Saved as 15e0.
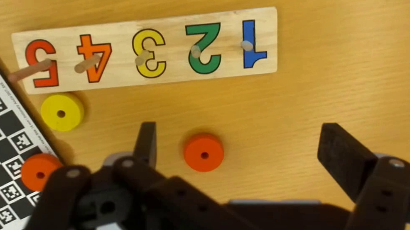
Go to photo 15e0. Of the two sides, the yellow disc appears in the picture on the left.
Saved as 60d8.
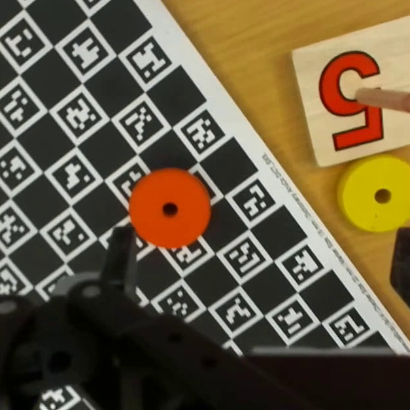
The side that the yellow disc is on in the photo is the right.
